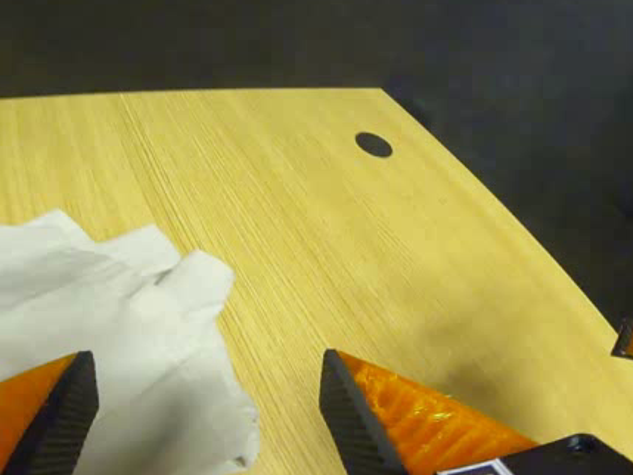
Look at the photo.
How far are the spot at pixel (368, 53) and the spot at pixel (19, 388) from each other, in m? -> 0.554 m
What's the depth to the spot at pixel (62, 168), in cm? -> 39.0 cm
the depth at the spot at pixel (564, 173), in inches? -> 31.8 in
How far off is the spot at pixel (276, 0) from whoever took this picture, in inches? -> 16.3 in
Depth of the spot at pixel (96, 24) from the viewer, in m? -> 0.340 m
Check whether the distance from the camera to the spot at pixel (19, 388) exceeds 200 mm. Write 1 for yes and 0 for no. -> 0
